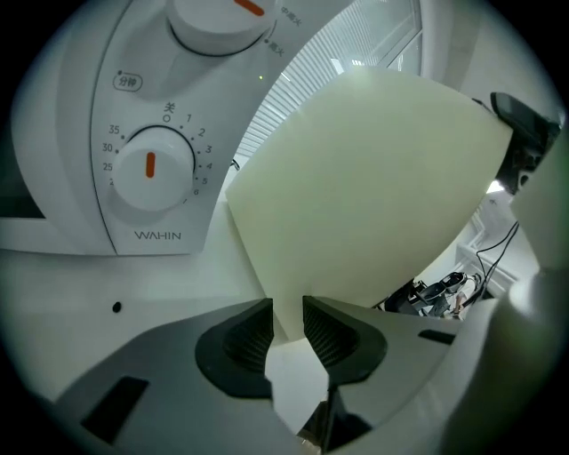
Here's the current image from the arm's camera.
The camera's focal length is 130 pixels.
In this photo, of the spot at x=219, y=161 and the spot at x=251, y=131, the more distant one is the spot at x=251, y=131.
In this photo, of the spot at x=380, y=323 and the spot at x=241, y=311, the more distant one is the spot at x=241, y=311.
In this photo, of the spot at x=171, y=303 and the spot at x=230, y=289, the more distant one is the spot at x=230, y=289.
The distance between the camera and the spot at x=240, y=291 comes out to thirteen centimetres.
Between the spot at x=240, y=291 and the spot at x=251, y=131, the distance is fifty-three centimetres.
